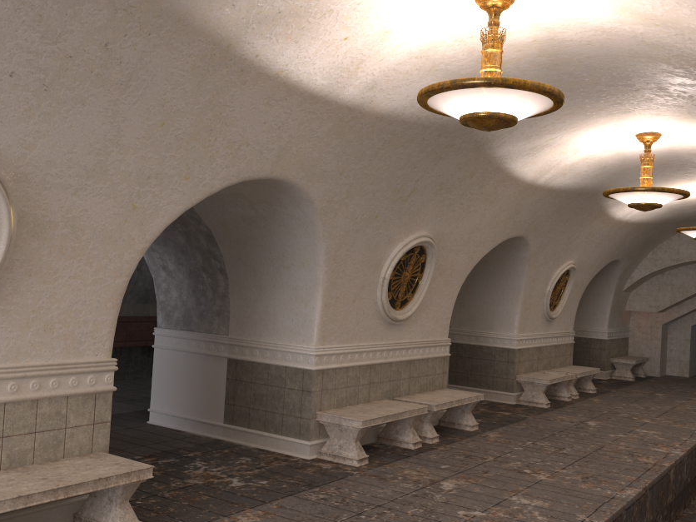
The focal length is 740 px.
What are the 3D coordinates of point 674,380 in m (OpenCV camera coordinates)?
(8.34, 3.04, 18.81)

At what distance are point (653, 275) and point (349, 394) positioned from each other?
12.5 metres

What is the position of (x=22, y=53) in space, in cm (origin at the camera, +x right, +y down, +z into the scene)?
(-190, -121, 432)

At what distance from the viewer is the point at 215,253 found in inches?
345

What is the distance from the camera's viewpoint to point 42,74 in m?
4.50

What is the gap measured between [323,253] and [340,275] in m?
0.49

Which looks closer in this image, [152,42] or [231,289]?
[152,42]

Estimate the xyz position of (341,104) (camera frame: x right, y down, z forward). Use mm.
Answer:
(-54, -1351, 6381)

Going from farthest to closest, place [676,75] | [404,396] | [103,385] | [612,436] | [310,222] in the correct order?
[612,436] > [404,396] > [310,222] > [676,75] > [103,385]

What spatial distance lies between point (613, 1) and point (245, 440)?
6.07 metres

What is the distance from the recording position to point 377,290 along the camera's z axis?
8.98 m

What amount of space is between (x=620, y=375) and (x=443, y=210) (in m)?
11.0

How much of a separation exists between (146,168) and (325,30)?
168 centimetres

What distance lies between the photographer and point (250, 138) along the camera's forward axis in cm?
608

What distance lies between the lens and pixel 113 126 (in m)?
5.11

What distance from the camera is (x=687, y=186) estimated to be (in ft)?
42.3

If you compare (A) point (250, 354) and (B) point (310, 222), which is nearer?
(B) point (310, 222)

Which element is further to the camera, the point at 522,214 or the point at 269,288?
the point at 522,214

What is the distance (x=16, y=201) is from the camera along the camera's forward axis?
16.1 feet

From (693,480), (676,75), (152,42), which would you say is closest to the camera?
(152,42)

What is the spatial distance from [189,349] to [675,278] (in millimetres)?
13909

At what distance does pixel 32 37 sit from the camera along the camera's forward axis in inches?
168

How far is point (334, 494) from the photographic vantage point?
675 centimetres
